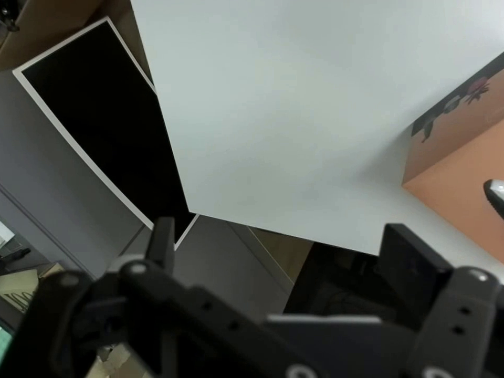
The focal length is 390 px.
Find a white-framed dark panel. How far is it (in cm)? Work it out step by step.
Location: (100, 121)
Opposite edges: (59, 43), (186, 233)
Size in pixels = sqrt((186 - 59)^2 + (233 - 43)^2) = 229 px
True size: about 80.0 cm
Depth = focal length * true size / size in pixels = 390 * 80.0 / 229 = 136.2 cm
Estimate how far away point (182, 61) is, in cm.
56.1
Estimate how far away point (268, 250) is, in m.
2.05
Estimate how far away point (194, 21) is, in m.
0.51
